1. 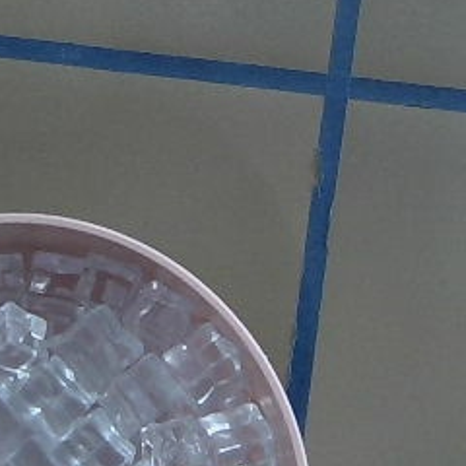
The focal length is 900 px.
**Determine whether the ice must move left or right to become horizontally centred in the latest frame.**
Right.

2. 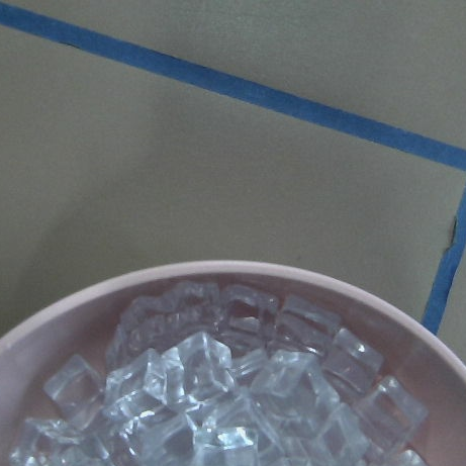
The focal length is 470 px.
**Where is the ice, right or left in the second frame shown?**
Right.

